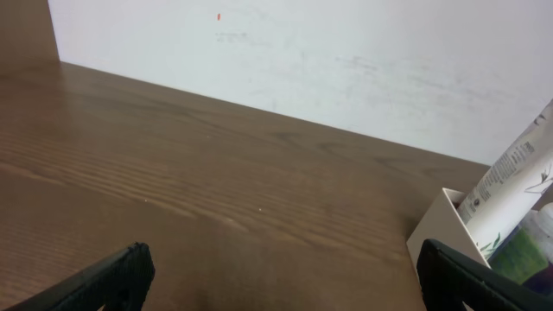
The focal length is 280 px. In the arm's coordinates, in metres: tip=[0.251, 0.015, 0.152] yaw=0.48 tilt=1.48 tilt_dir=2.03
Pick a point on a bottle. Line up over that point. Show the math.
Bottle: at (511, 187)
Spot straight below the gripper: below the picture
Offset right in the picture ~ 0.212 m
Offset up in the picture ~ 0.128 m
Picture right, in the arm's axes = (cos(yaw), sin(yaw)) = (cos(0.48), sin(0.48)) = (0.887, 0.462)
Picture up, in the arm's axes = (-sin(yaw), cos(yaw)) = (-0.462, 0.887)
Move = offset right * picture right + offset up * picture up = 0.212 * (0.887, 0.462) + 0.128 * (-0.462, 0.887) = (0.129, 0.211) m
Goal = tip + move = (0.251, 0.015) + (0.129, 0.211) = (0.380, 0.226) m
Distance to move = sqrt(0.129**2 + 0.211**2) = 0.247 m
Lined up already (within 0.02 m)? 0.247 >= 0.02, so no
